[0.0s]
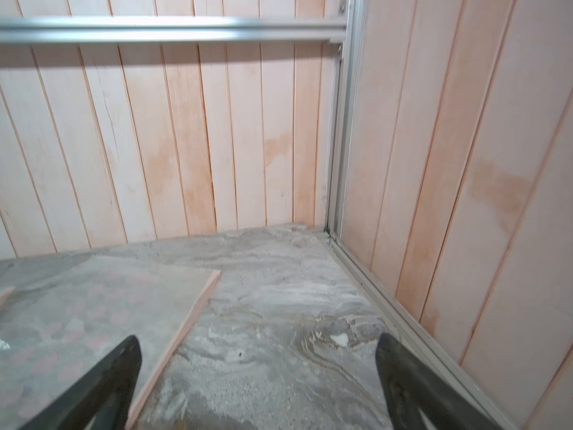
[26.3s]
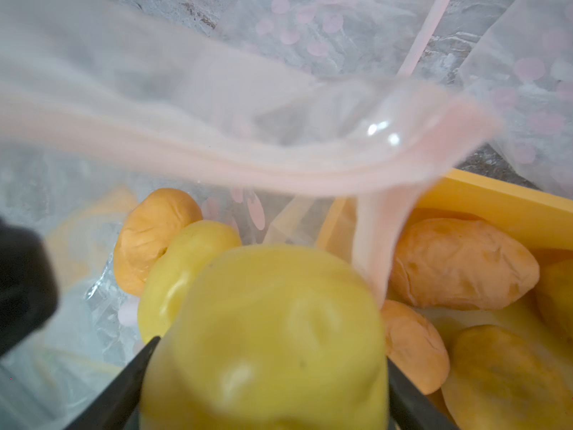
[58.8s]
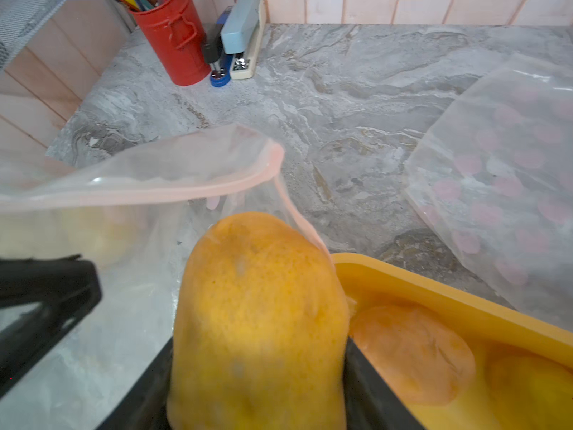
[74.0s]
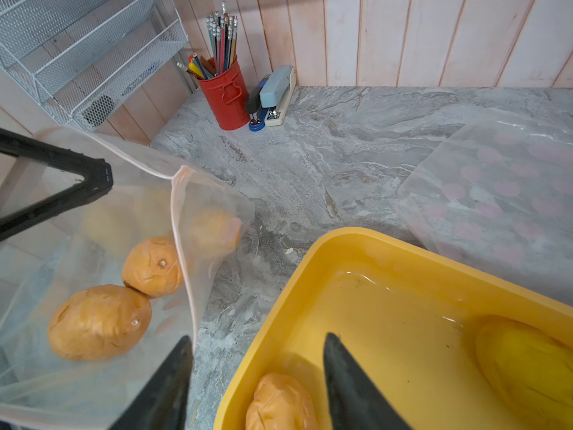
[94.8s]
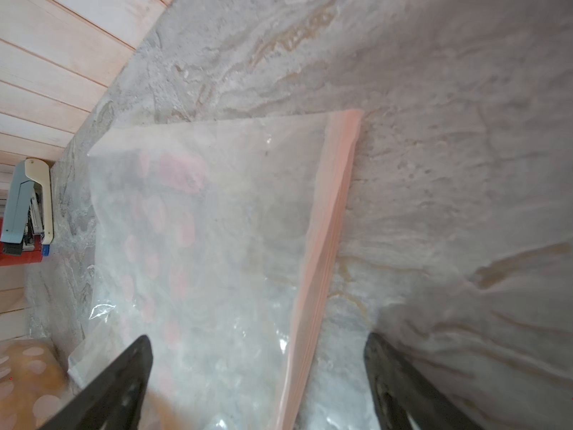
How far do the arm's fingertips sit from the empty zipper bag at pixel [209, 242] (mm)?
83
